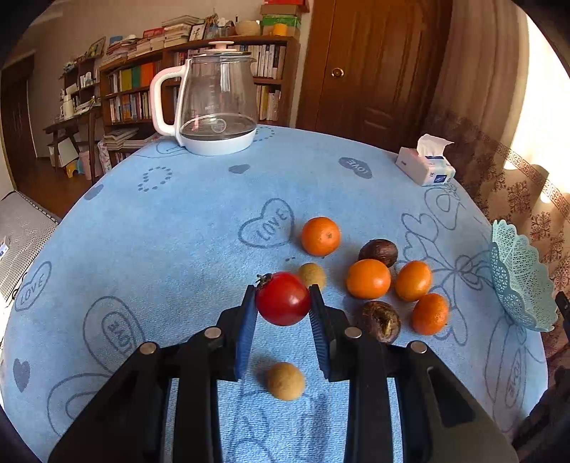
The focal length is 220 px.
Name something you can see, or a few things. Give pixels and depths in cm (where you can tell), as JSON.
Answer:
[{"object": "red tomato", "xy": [283, 298], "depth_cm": 10.6}, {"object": "bench", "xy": [24, 237]}, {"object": "small tan fruit", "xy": [286, 380], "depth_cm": 11.7}, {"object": "tissue pack", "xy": [426, 166], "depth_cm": 35.2}, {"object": "pale lattice basket", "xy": [517, 281]}]

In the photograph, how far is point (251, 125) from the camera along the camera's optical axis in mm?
362

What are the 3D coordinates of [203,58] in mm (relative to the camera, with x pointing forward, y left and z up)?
(247, 125, 282)

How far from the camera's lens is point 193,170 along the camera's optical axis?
30.5cm

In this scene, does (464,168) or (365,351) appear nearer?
(365,351)

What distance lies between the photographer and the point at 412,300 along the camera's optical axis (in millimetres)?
178

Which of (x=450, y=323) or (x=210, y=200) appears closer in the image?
(x=450, y=323)

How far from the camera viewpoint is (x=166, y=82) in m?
1.043

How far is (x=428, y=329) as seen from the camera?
148 millimetres

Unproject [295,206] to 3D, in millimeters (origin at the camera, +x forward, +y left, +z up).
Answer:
(271, -16, 35)

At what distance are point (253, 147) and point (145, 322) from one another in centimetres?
34.3

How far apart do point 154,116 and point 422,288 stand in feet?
1.523

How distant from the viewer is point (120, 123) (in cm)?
125.8

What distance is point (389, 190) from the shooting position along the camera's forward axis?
33.7 centimetres

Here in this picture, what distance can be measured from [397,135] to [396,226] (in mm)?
1254

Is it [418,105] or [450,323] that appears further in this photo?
[418,105]

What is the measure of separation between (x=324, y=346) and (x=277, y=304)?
0.122 ft

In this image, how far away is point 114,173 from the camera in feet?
0.887
